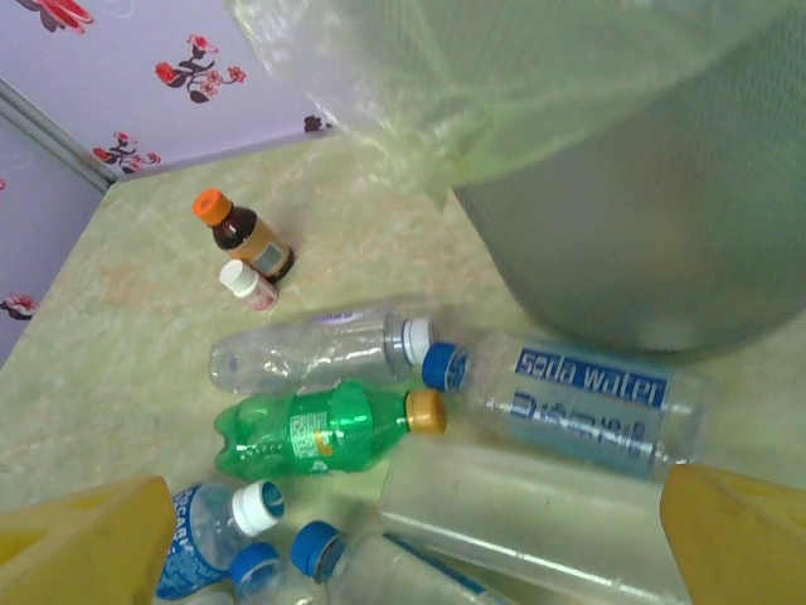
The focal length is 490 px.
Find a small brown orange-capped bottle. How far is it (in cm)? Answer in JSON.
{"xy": [242, 233], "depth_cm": 42.3}
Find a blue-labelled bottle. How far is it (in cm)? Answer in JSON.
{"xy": [620, 415], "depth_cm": 24.0}
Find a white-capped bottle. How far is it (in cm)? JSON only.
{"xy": [368, 345], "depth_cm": 33.6}
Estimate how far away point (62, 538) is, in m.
0.068
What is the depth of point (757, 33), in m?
0.107
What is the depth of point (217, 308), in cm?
49.0
